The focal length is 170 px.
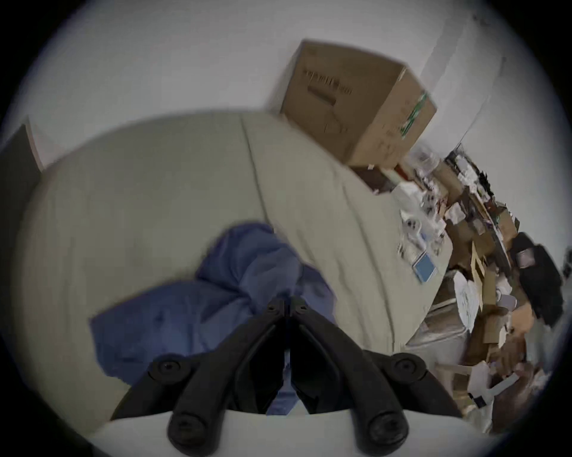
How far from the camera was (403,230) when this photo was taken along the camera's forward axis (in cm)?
51.5

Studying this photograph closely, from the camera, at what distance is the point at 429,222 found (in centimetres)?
51.5

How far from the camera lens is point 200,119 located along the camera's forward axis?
1.846ft

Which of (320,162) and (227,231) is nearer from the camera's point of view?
(227,231)

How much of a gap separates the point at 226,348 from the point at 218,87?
97.6 cm

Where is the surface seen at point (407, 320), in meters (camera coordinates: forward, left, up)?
(0.315, -0.304, -0.231)

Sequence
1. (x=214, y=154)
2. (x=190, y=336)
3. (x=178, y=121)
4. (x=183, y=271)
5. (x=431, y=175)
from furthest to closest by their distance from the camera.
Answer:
1. (x=431, y=175)
2. (x=178, y=121)
3. (x=214, y=154)
4. (x=183, y=271)
5. (x=190, y=336)

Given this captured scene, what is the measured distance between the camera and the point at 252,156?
1.577 feet

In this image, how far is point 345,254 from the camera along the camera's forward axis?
1.211 feet

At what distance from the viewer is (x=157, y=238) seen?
0.846 ft

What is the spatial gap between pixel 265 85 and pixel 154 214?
2.904ft

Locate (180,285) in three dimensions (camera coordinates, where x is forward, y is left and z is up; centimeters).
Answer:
(21.2, 15.6, -8.4)

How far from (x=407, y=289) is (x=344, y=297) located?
22.8 cm

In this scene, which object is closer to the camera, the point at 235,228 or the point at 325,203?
the point at 235,228

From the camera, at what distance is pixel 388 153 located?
2.252 feet

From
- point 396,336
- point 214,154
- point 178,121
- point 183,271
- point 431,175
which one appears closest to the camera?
point 183,271

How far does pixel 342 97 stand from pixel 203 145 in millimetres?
558

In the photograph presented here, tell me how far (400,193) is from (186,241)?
2.501ft

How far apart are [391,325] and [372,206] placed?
0.38 meters

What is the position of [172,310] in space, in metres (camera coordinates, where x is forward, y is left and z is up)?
(0.181, 0.156, -0.111)

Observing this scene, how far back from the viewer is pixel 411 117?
50.8 centimetres

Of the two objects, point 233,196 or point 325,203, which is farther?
point 325,203

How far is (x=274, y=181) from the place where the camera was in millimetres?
438
